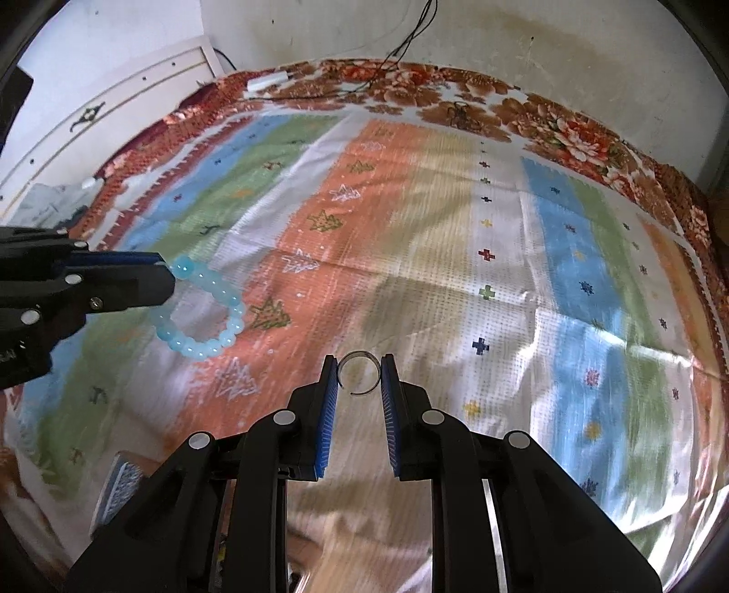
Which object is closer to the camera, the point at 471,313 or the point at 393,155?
the point at 471,313

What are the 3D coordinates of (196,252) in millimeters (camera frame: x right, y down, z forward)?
(-200, -56, 292)

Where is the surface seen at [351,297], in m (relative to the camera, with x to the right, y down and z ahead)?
(-0.010, -0.002, 0.260)

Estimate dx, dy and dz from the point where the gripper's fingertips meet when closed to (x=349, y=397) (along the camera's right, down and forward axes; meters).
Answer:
(-0.012, 0.039, 0.079)

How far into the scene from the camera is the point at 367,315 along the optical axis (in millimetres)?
248

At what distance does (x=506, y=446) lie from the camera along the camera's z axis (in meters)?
0.062

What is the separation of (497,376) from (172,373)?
28.7 centimetres

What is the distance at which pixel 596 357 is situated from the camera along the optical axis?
0.706 feet

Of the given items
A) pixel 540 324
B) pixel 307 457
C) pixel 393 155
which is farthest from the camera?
pixel 393 155

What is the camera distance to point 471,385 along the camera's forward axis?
0.689 feet

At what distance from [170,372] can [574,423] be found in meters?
0.372

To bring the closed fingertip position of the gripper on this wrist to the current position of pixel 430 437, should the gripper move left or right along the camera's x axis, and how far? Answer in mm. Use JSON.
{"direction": "right", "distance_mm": 18}

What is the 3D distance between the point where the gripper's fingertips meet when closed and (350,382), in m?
0.091

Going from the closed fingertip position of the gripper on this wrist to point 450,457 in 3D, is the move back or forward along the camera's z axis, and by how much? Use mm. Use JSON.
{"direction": "back", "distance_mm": 67}

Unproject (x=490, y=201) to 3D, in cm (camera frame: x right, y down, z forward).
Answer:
(17.9, -13.7, 34.8)

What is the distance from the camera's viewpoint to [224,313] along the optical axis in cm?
24.6

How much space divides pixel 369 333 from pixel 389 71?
0.838 meters

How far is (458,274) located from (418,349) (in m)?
0.092

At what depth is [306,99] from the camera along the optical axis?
602 millimetres

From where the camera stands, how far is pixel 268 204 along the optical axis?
1.118 ft

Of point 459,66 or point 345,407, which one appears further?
point 459,66

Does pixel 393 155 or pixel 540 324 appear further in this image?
pixel 393 155

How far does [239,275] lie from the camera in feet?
0.900

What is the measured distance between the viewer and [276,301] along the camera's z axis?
257mm

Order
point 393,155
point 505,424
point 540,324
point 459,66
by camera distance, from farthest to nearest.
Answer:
point 459,66, point 393,155, point 540,324, point 505,424

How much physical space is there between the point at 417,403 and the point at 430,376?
133 millimetres

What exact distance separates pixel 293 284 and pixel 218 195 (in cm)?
22.2
